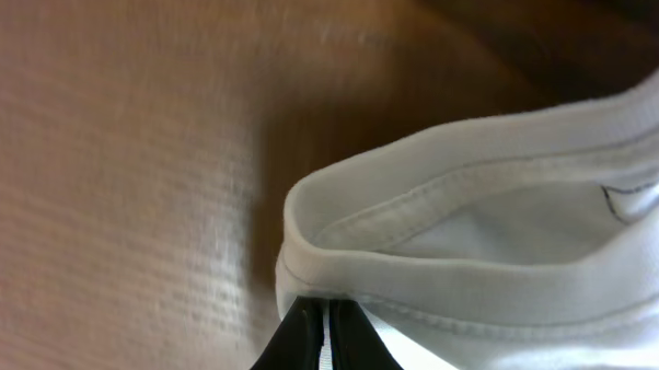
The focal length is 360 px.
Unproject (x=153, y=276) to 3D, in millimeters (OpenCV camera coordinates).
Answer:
(-49, 26, 99)

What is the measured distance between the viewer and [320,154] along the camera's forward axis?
0.088 m

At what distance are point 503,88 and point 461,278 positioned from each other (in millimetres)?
48

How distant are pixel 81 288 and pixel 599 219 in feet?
0.456

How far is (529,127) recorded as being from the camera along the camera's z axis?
83mm

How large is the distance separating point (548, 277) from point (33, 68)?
14.0 centimetres

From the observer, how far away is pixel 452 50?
81 mm

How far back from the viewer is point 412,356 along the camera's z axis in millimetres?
99

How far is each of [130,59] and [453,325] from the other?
107 millimetres

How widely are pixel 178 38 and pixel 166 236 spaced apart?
0.051 meters

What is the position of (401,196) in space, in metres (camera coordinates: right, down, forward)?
(0.018, 0.003, 0.090)

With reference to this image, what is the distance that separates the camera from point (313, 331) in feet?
0.240

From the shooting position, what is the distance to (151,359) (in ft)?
0.344

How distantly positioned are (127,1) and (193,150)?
0.038 metres

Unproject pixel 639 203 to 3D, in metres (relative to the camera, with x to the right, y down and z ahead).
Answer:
(0.072, 0.004, 0.083)

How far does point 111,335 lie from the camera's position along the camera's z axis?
10.4 cm

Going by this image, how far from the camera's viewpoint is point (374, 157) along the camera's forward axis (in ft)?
0.285

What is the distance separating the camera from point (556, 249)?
0.284 feet
